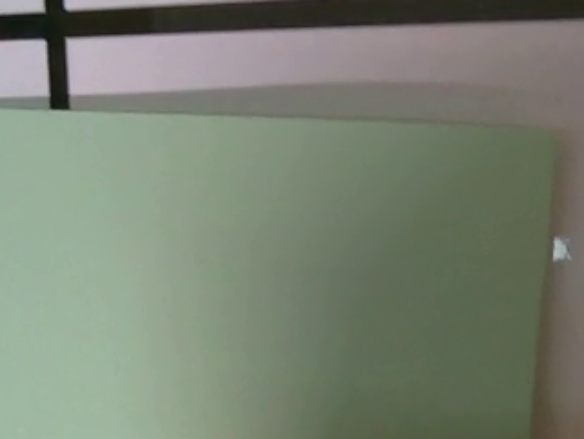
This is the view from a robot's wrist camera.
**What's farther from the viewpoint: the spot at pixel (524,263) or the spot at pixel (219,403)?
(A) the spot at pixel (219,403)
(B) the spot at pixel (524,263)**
A

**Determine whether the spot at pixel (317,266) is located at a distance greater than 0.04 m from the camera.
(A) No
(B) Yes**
B

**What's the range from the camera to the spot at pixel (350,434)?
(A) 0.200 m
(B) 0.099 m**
B

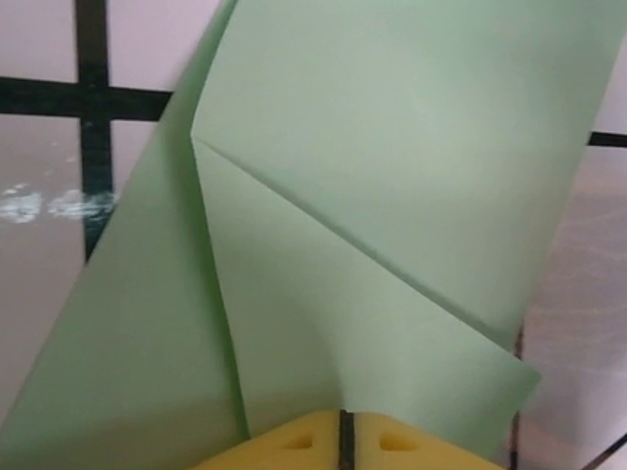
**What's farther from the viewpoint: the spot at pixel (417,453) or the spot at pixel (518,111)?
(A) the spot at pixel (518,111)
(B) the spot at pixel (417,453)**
A

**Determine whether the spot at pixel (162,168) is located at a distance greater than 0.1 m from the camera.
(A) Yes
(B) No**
B

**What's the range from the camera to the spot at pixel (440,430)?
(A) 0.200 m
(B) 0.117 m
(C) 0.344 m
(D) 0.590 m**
B

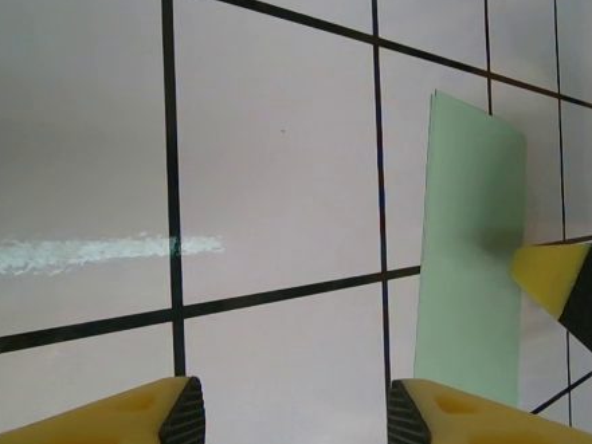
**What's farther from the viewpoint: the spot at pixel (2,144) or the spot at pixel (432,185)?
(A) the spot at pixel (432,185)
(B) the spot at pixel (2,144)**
A

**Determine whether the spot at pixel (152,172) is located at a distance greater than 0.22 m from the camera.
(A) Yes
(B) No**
B

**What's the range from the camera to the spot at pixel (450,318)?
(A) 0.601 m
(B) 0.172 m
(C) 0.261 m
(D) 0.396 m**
C

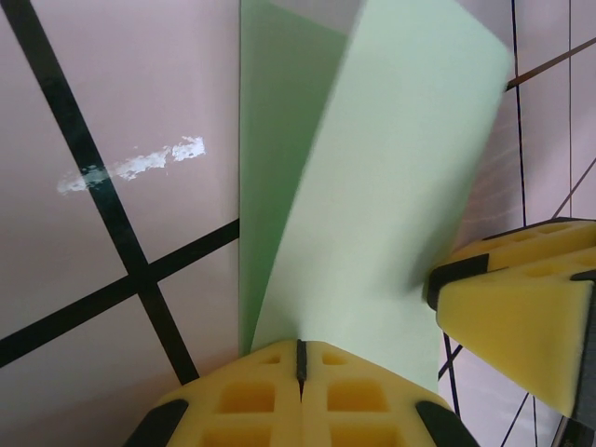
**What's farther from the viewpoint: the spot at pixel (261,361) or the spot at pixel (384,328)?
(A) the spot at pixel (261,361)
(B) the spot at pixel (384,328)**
B

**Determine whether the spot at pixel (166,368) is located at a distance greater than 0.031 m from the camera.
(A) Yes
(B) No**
A

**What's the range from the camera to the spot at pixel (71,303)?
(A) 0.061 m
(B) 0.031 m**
A

